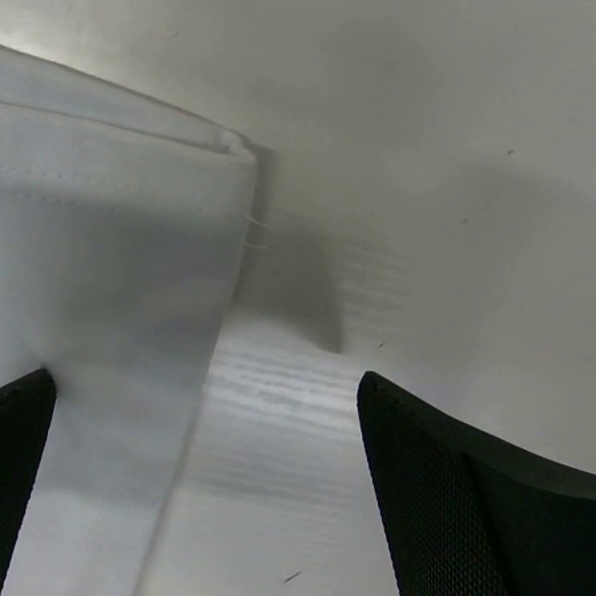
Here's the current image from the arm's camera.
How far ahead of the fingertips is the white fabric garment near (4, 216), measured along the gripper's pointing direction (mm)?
20 mm

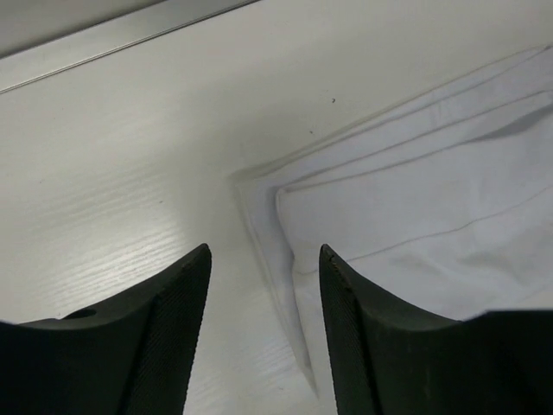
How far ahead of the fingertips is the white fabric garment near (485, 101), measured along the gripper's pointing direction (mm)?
178 mm

